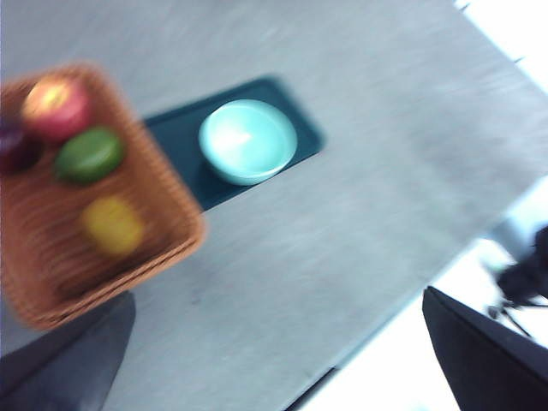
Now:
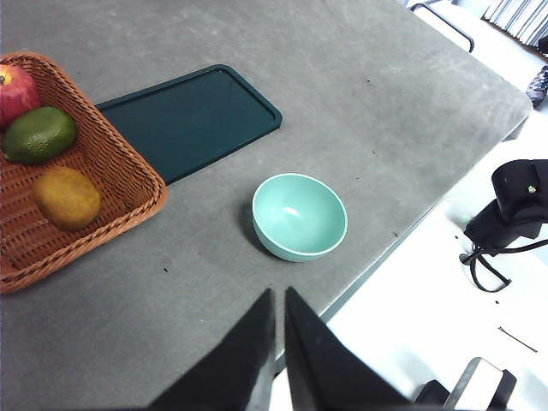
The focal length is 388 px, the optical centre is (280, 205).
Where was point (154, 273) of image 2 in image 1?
[187, 304]
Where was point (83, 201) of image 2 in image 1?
[126, 235]
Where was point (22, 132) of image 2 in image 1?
[73, 157]
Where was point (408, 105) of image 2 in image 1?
[457, 131]
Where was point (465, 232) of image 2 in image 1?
[499, 282]
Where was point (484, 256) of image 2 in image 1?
[509, 309]
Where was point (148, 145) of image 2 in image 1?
[190, 165]
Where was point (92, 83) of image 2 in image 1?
[140, 92]
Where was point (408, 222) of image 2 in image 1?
[438, 266]
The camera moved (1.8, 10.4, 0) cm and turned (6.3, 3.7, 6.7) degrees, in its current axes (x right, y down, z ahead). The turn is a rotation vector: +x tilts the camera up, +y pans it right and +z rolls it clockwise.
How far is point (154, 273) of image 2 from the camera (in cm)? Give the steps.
Match in image 1: (187, 304)
Lens distortion: small
Corrected for the turn = (187, 304) rotated by (-6.3, -3.7, -6.7) degrees = (172, 365)
Disparity in y = 365 - 273 = 92 px
Pixels from centre = 365 - 205 = 160 px
Depth = (focal length · move down - pixels from centre · move ahead) / disparity = (388 · 10.4 - 160 · 0) / 92 = (4035.2 - 0) / 92 = 4035.2 / 92 = 43.9 cm
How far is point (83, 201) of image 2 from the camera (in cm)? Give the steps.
Match in image 1: (126, 235)
Lens distortion: small
Corrected for the turn = (126, 235) rotated by (-6.3, -3.7, -6.7) degrees = (101, 300)
Disparity in y = 300 - 201 = 99 px
Pixels from centre = 300 - 205 = 95 px
Depth = (focal length · move down - pixels from centre · move ahead) / disparity = (388 · 10.4 - 95 · 0) / 99 = (4035.2 - 0) / 99 = 4035.2 / 99 = 40.8 cm
